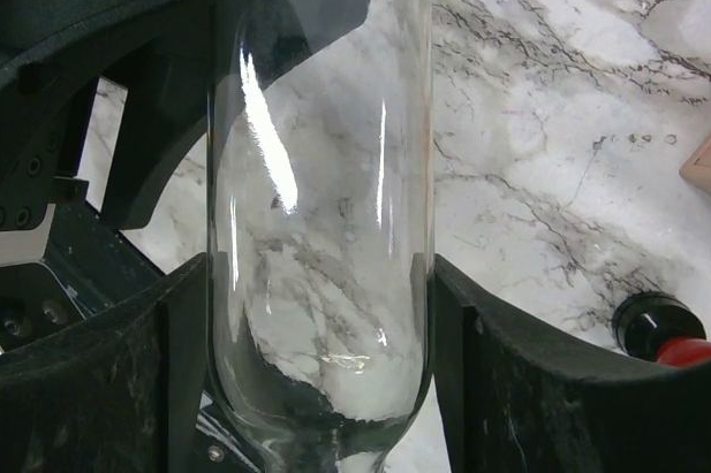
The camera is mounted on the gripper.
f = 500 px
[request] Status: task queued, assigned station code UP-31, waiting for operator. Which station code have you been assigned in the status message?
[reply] Station code UP-31
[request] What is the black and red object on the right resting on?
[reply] It is resting on a white, marble-patterned surface with dark veins.
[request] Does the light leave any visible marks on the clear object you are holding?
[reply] Yes, there are bright white reflections on its surface.
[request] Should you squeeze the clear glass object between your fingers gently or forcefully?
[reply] Gently
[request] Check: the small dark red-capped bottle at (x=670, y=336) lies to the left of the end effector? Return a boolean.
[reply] False
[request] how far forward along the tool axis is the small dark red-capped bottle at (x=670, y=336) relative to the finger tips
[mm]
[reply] 27 millimetres.
